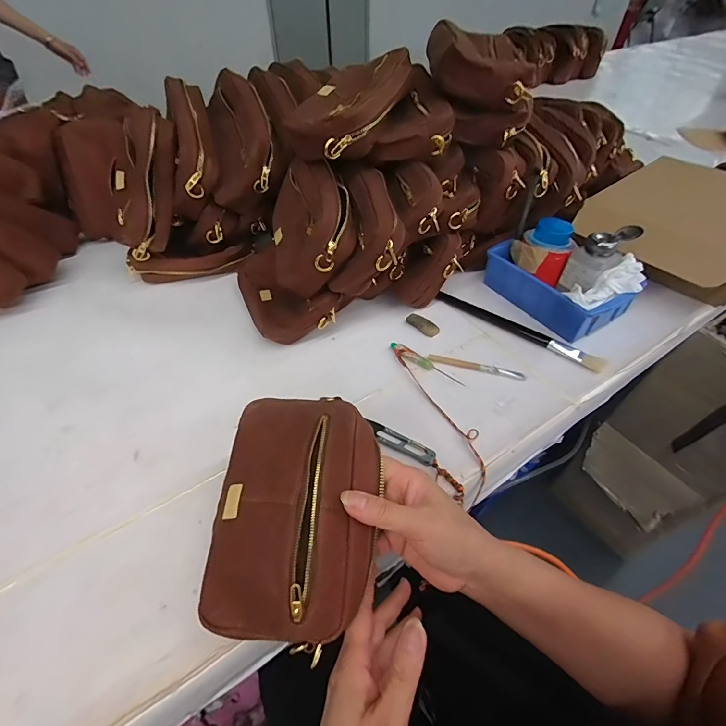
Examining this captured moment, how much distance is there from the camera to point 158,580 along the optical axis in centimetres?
35.3

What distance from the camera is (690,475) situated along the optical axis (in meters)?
0.79

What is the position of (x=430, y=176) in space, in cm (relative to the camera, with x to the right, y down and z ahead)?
(8.7, -24.1, 49.3)

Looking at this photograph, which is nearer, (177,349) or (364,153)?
(364,153)

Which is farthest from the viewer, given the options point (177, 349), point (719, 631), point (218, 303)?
point (218, 303)

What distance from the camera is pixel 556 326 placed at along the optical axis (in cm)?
57.1

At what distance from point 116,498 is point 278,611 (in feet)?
0.81

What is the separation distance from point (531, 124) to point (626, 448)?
730 mm

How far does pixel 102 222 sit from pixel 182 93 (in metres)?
0.31

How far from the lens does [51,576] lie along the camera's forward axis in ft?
1.19

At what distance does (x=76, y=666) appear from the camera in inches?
12.33

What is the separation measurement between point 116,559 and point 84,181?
67.9 centimetres

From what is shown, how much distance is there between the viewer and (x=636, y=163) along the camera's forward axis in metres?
0.79

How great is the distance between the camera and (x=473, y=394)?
489mm

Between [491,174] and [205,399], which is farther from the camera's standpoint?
[491,174]

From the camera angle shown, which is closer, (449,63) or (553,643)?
(553,643)

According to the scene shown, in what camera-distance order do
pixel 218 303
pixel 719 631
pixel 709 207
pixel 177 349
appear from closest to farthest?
pixel 719 631 < pixel 177 349 < pixel 218 303 < pixel 709 207

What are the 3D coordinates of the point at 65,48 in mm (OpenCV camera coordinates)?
(-1348, -1424, 1753)

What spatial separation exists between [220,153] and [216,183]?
0.145 feet

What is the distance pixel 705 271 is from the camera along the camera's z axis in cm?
83.4

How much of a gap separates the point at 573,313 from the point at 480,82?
326 millimetres

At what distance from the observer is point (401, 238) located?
47.8 centimetres

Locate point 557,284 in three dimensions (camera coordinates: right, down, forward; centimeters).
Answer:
(30.5, -12.2, 59.6)
